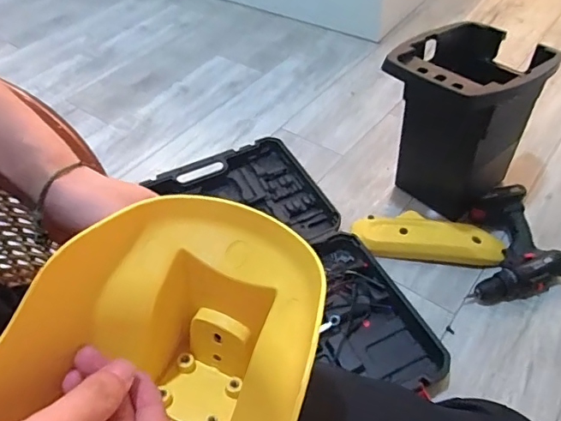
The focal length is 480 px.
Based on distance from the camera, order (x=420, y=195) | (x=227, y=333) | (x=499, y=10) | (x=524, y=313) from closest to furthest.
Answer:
(x=227, y=333)
(x=524, y=313)
(x=420, y=195)
(x=499, y=10)

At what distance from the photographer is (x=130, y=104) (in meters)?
1.406

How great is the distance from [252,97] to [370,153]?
365 mm

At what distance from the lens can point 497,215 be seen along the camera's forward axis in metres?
0.966

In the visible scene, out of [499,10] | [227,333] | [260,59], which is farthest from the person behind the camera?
[499,10]

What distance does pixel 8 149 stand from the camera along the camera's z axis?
29.3cm

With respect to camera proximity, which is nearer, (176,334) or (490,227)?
(176,334)

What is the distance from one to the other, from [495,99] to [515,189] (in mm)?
291

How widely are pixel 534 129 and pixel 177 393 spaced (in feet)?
3.998

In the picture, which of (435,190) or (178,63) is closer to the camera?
(435,190)

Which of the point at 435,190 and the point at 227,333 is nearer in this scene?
the point at 227,333

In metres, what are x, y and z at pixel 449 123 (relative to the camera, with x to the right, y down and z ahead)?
(0.299, -0.153, 0.852)

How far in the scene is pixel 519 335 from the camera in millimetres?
848

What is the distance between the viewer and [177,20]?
169.9cm

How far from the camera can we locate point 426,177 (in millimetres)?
1033

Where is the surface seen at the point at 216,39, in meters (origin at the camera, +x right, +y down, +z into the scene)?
(-0.213, -0.568, 1.597)

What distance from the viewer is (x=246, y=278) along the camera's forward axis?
271 mm

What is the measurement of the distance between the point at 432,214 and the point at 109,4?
143.7 centimetres

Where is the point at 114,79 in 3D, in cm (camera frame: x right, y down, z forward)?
(-51.5, -40.7, 149.9)

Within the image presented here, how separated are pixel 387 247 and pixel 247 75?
28.93 inches

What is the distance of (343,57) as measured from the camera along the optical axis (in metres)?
1.483

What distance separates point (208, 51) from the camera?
1.570m

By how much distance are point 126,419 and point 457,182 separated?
87.1 cm
